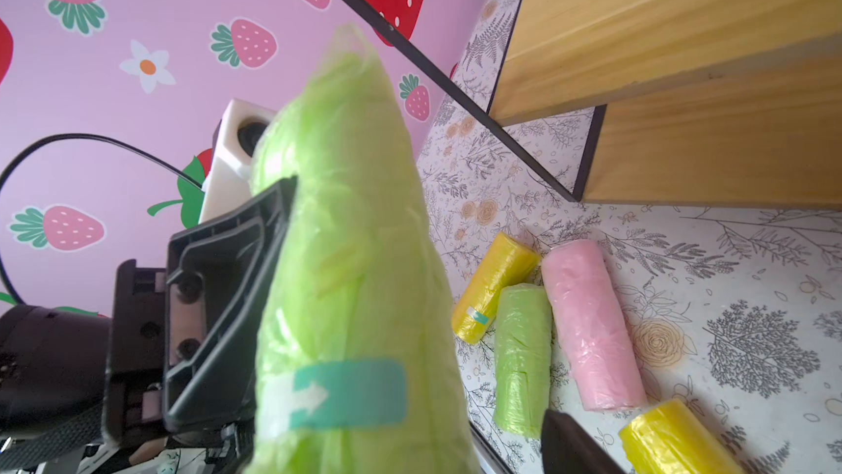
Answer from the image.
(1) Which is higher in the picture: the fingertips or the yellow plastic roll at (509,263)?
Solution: In the picture, the yellow plastic roll at (509,263) appears higher than the fingertips.
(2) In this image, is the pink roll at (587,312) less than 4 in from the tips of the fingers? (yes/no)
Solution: no
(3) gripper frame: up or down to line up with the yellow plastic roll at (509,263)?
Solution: In the gripper's frame, pointing straight at the yellow plastic roll at (509,263) requires the gripper to move down.
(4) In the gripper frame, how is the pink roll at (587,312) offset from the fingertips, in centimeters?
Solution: In the end effector's own frame, reaching the pink roll at (587,312) takes a move of 14.7 cm right, 9.0 cm down and 17.7 cm forward.
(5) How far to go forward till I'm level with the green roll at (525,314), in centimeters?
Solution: 21.6 cm forward.
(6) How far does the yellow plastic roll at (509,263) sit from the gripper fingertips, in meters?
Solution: Looks like 0.310 m.
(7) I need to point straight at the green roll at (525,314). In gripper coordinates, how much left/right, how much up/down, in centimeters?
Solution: To center the green roll at (525,314) on the tool axis, the gripper moves 10.8 cm right and 12.2 cm down.
